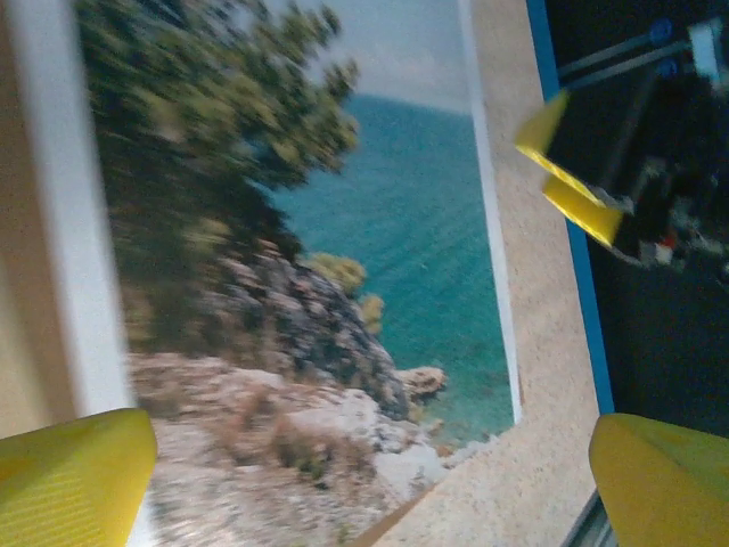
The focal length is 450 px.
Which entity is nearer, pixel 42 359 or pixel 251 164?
pixel 42 359

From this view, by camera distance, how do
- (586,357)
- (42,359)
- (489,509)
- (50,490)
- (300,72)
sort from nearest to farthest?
1. (50,490)
2. (42,359)
3. (300,72)
4. (489,509)
5. (586,357)

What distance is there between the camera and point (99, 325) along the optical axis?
166 mm

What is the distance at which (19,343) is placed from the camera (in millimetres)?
149

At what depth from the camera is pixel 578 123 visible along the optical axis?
0.215 meters

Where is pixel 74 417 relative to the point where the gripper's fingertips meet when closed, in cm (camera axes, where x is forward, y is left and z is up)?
(6.5, 10.6, -1.8)

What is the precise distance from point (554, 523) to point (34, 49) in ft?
1.577

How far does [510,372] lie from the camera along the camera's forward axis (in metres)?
0.358

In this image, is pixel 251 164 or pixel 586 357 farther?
pixel 586 357

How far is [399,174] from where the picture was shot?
0.284m

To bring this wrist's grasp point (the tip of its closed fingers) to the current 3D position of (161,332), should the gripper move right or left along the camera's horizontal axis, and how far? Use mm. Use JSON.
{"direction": "left", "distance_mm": 84}

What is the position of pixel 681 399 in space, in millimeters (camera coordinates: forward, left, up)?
(476, -344, -137)

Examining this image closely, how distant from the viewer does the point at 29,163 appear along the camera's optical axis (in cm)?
15.5

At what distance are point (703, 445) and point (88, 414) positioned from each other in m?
0.182

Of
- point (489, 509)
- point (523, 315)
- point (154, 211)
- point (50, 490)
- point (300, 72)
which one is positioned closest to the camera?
point (50, 490)

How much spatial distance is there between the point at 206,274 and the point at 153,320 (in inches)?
1.17

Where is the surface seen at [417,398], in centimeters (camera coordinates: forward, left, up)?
(28.2, -3.4, -8.0)

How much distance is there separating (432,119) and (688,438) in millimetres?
272

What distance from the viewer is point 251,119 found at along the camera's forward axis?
0.705 ft

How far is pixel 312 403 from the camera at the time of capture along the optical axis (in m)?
0.228

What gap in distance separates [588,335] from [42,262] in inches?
19.47

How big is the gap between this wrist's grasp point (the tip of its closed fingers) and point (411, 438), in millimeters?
197

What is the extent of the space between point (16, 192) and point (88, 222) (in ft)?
0.076

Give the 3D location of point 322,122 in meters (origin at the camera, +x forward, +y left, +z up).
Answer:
(0.245, 0.023, 0.083)

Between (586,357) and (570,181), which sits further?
(586,357)

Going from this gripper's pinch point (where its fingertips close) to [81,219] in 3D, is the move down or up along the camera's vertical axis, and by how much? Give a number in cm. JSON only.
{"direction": "up", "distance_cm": 5.4}

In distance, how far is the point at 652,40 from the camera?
0.422m
